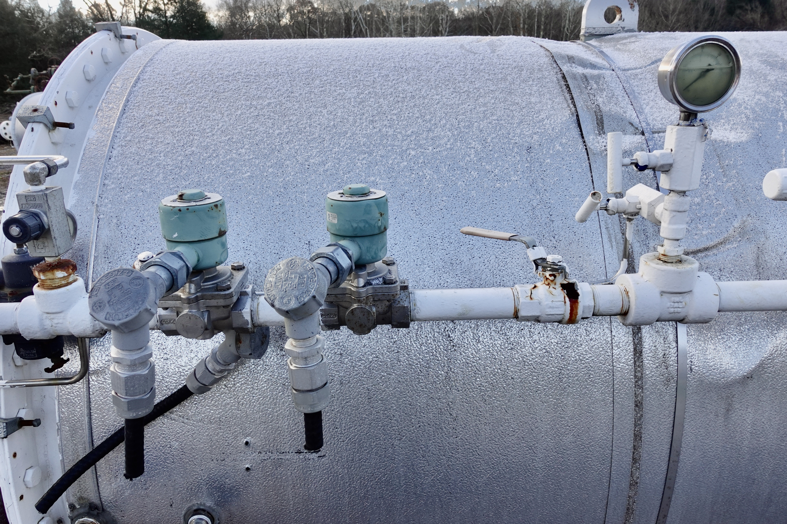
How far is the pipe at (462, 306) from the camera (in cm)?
56.5
